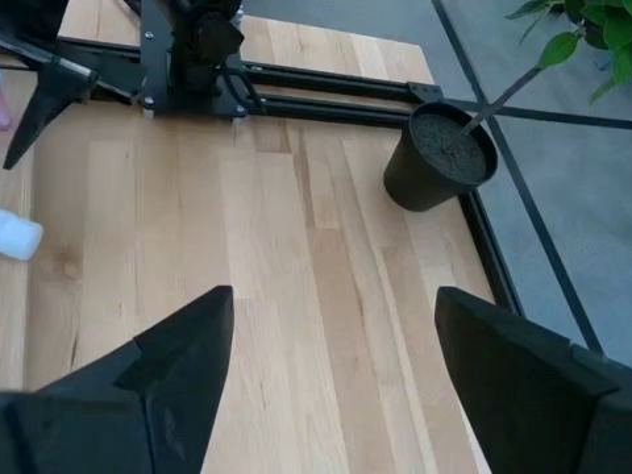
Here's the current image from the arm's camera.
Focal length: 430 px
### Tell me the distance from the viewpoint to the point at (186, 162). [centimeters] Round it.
49 centimeters.

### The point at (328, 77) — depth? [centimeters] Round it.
62 centimeters.

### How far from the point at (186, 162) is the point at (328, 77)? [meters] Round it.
0.26 meters.

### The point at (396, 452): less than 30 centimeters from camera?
No.

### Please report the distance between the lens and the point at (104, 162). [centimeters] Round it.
45 centimeters.

